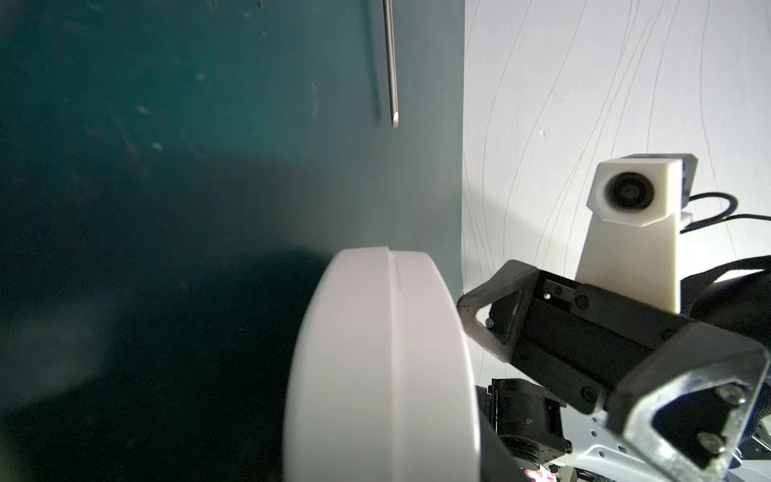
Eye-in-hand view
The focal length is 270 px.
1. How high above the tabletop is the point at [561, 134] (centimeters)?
about 18 cm
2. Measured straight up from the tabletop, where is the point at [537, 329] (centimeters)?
about 10 cm
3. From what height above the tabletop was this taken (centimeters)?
about 7 cm
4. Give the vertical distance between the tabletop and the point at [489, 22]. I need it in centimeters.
about 4 cm
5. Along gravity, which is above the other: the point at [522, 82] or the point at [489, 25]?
the point at [522, 82]
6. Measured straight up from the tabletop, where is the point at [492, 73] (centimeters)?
about 5 cm
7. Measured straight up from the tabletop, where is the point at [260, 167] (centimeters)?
about 0 cm
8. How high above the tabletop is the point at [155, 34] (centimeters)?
about 0 cm
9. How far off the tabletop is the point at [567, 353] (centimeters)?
about 11 cm
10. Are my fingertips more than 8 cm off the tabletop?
no
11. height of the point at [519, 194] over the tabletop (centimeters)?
about 11 cm
